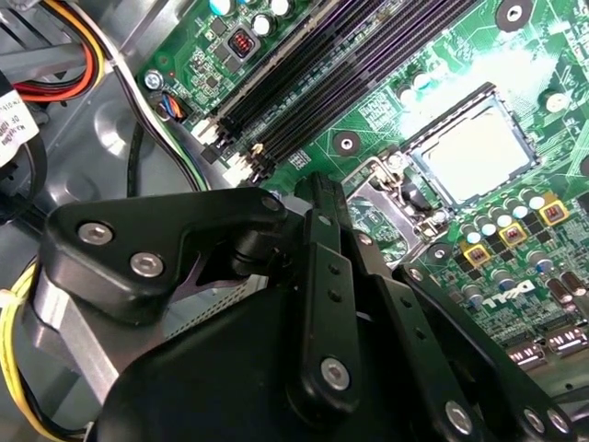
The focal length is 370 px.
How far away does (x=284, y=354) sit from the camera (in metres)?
0.07

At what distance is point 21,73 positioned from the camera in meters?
0.10

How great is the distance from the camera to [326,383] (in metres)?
0.06

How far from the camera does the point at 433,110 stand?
14.9cm

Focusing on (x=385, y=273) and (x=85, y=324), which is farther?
(x=385, y=273)

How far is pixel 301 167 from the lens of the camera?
168 millimetres

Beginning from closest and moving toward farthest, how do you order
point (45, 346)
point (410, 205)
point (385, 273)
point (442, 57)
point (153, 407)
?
point (153, 407), point (45, 346), point (385, 273), point (442, 57), point (410, 205)

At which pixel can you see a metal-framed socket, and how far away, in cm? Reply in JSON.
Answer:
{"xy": [381, 197], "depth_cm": 16.4}

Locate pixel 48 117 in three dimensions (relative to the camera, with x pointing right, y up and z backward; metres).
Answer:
(-0.115, 0.048, -0.169)

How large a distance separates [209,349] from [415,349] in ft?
0.14

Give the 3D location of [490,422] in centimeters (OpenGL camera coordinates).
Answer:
(4.4, -4.6, -8.1)

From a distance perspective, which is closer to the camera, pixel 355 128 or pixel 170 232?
pixel 170 232

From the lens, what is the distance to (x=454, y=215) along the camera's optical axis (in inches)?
6.69

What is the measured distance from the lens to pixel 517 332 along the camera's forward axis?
0.682 feet

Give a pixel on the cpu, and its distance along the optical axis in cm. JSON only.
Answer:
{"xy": [474, 147], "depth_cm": 14.9}

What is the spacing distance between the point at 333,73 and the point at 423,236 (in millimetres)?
87

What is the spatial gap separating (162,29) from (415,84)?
104 mm

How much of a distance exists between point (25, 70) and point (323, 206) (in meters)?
0.10

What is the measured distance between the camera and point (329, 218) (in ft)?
0.40
